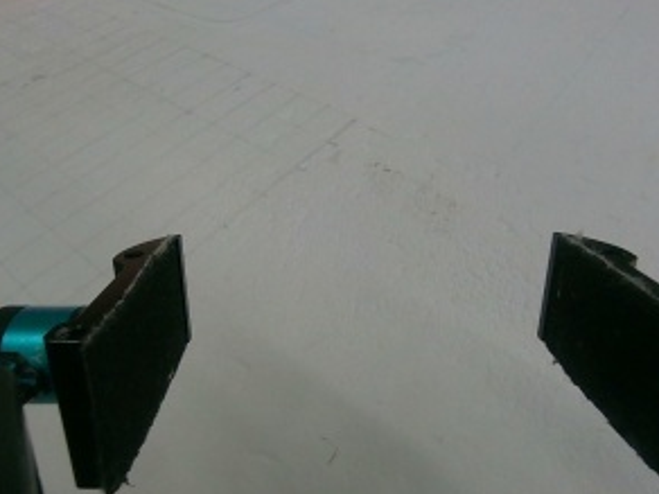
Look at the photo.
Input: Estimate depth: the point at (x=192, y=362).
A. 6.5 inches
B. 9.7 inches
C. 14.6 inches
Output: A. 6.5 inches
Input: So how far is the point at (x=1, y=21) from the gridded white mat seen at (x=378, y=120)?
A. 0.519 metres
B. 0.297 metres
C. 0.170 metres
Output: B. 0.297 metres
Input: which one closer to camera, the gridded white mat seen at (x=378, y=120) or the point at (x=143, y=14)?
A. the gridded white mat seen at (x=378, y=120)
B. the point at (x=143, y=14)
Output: A. the gridded white mat seen at (x=378, y=120)
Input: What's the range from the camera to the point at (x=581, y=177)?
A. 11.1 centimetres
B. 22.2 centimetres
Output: B. 22.2 centimetres
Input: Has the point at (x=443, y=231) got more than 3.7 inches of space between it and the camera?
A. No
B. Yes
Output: B. Yes
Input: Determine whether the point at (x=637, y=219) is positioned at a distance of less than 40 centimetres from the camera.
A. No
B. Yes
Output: B. Yes
